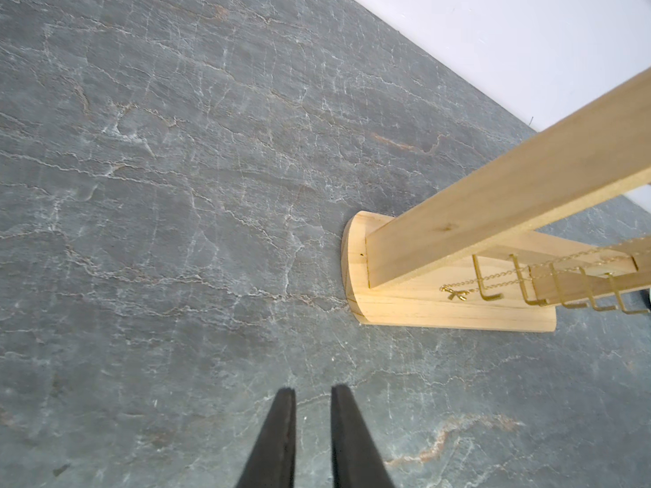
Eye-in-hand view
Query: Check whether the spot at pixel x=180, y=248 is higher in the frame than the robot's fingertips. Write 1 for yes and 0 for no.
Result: 1.
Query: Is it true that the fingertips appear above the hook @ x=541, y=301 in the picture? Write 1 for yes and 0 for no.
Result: 0.
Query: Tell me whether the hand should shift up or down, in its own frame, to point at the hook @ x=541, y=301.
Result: Down.
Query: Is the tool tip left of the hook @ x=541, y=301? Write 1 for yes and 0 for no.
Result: 1
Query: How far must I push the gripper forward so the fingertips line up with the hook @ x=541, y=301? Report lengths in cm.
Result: 17.9cm.
